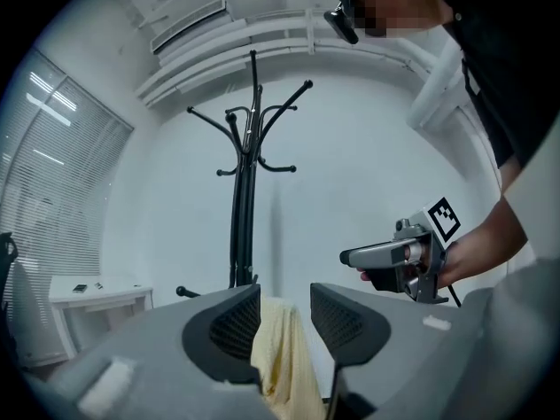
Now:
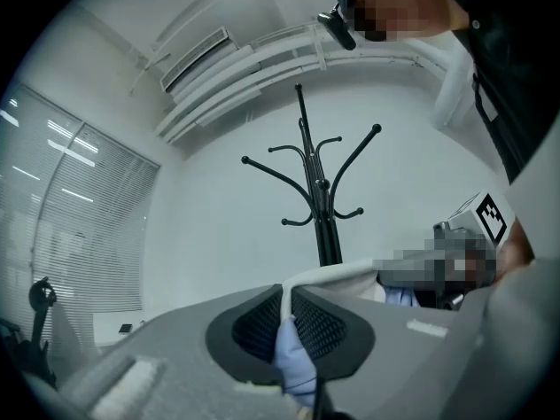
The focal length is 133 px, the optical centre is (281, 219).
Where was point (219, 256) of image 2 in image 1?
[175, 221]
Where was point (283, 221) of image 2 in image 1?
[218, 172]
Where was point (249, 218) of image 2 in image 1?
[208, 184]
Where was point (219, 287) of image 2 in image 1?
[172, 252]
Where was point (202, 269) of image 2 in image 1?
[159, 234]
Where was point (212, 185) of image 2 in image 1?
[180, 151]
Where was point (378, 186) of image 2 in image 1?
[338, 166]
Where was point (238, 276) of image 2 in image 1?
[190, 242]
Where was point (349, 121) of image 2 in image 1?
[324, 104]
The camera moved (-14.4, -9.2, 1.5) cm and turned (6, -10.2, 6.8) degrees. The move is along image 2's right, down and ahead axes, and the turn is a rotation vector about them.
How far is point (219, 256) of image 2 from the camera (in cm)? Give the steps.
Same point in image 1: (175, 221)
Lens distortion: too large to triangulate
Depth by eye: about 95.1 cm
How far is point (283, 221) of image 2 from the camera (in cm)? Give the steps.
Same point in image 1: (218, 172)
Lens distortion: too large to triangulate
Depth by eye: about 42.1 cm
